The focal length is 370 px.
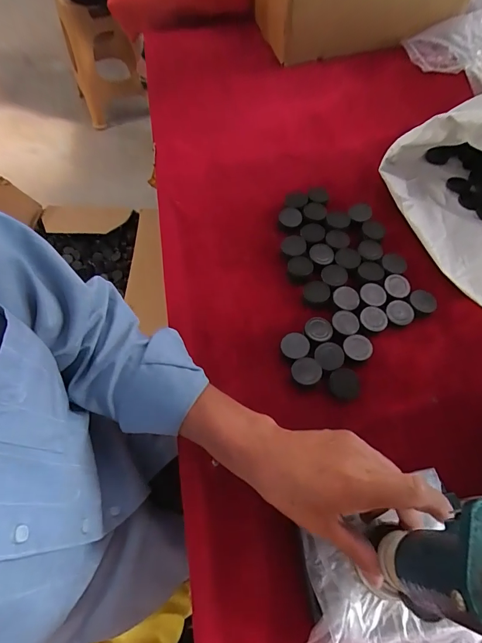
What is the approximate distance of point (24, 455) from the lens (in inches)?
10.01

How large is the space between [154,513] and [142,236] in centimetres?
98.0

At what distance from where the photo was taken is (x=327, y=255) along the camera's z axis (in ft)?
1.61

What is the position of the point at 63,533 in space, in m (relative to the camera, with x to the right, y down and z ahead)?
(-0.143, 0.170, 0.297)

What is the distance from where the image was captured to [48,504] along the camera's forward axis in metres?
0.28

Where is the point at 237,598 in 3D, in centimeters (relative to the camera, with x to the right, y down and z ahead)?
(-0.3, 25.2, 33.7)

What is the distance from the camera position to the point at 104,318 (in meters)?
0.36

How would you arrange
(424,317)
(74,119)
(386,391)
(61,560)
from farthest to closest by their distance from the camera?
(74,119) → (424,317) → (386,391) → (61,560)

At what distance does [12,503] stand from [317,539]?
23.6 centimetres

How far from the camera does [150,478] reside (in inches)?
18.51

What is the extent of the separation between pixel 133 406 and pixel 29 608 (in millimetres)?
155

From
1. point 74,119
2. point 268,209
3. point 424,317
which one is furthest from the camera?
point 74,119

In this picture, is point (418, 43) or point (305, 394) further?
point (418, 43)

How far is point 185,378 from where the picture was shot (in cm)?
34.7

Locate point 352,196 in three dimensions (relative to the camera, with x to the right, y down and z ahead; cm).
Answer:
(16.7, -18.7, 55.4)

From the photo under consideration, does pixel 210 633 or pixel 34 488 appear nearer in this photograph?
pixel 34 488

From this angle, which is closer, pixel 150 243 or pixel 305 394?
pixel 305 394

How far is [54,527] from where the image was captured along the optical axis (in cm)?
28.7

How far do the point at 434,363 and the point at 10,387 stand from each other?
407 millimetres

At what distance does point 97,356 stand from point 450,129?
0.50m

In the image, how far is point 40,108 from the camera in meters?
1.94

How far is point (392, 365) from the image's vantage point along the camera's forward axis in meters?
0.41

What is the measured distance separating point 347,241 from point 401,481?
333 millimetres
